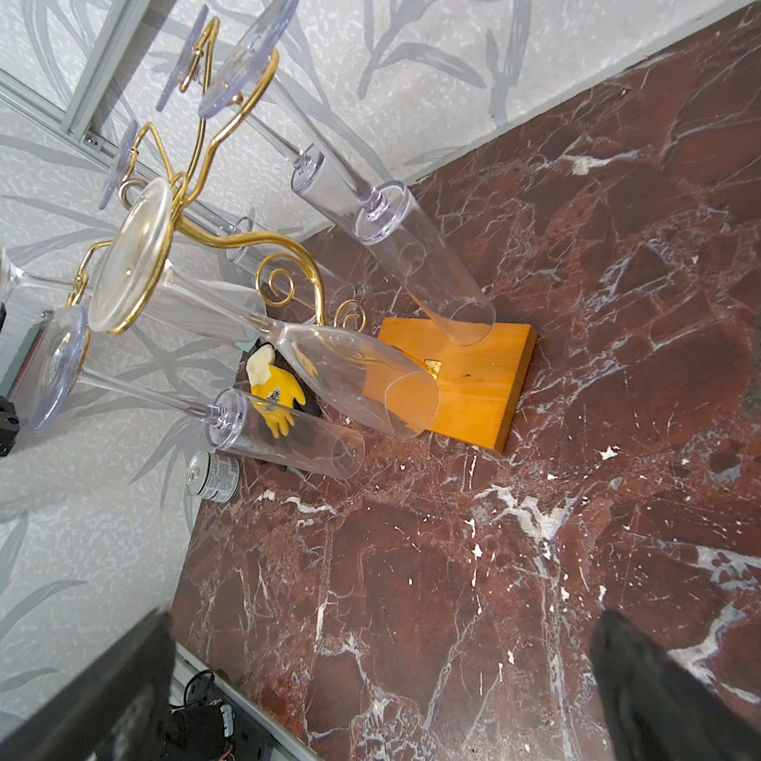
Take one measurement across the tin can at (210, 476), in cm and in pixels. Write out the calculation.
Real size: about 8.8 cm
Edges: (188, 473), (239, 480)
Size in pixels = sqrt((239 - 188)^2 + (480 - 473)^2) = 51 px
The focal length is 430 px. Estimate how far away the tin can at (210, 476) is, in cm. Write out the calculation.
Distance from the camera = focal length * real size / size in pixels = 430 * 8.8 / 51 = 74.2 cm
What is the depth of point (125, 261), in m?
0.198
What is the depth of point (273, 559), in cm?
60.6
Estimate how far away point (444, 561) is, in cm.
42.3
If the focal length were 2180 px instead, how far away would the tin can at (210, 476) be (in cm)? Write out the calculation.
Distance from the camera = focal length * real size / size in pixels = 2180 * 8.8 / 51 = 376.2 cm
